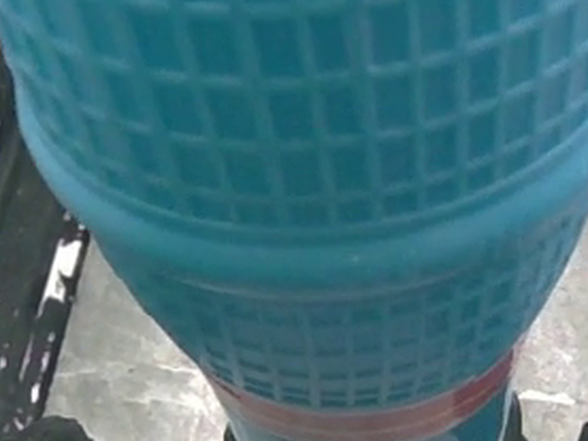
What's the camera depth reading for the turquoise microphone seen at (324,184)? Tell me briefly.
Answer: 2.5 inches.
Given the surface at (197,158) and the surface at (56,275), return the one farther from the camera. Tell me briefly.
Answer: The surface at (56,275).
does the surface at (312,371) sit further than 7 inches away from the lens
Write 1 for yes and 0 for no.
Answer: 0
